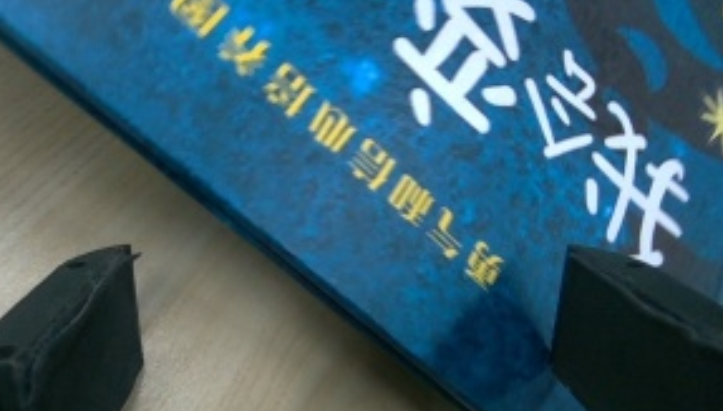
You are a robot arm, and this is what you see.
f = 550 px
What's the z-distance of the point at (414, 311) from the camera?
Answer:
About 0.090m.
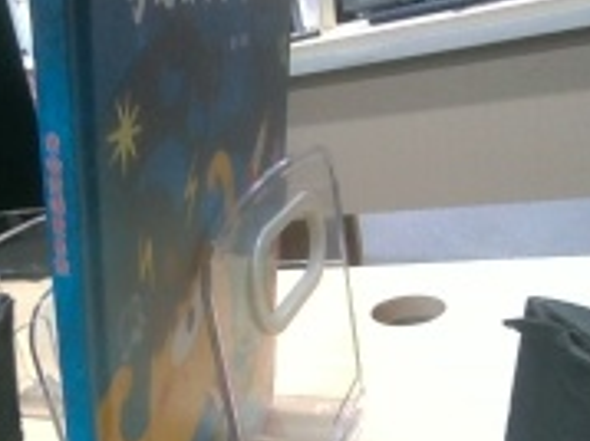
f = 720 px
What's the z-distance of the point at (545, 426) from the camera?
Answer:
About 0.096m.
